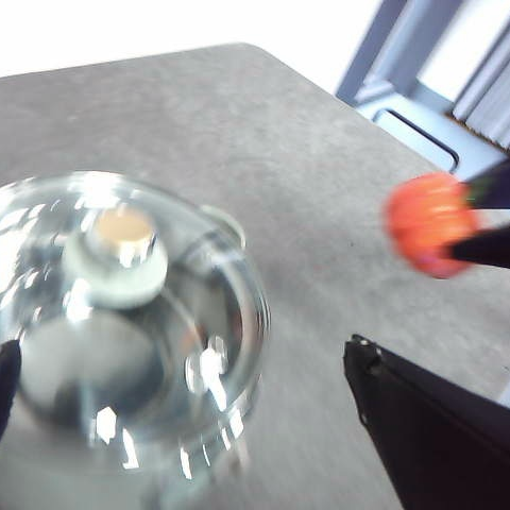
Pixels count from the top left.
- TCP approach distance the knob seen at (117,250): 171 millimetres
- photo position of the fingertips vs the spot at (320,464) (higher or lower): higher
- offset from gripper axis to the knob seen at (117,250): 43 millimetres left and 32 millimetres down
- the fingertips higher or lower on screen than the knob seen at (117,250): lower
